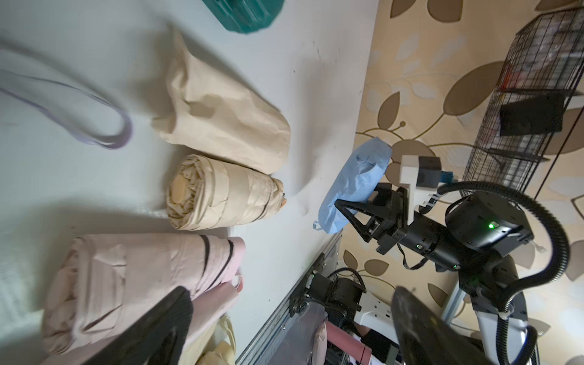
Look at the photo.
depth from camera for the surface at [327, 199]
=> 37.4 cm, roughly.
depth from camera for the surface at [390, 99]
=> 64.0 cm, roughly.
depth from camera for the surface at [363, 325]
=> 48.7 cm, roughly.
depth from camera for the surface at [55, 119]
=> 11.6 cm, roughly.
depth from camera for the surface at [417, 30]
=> 56.4 cm, roughly.
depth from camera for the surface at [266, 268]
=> 36.9 cm, roughly.
